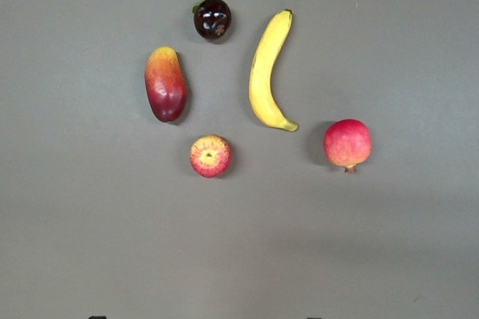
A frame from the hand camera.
How much jaw opening does the small red apple require? 0.072 meters
Give the depth of the small red apple relative to the camera. 0.554 meters
Determine the distance from the yellow banana @ x=266, y=70 to the small red apple @ x=210, y=156. 0.167 meters
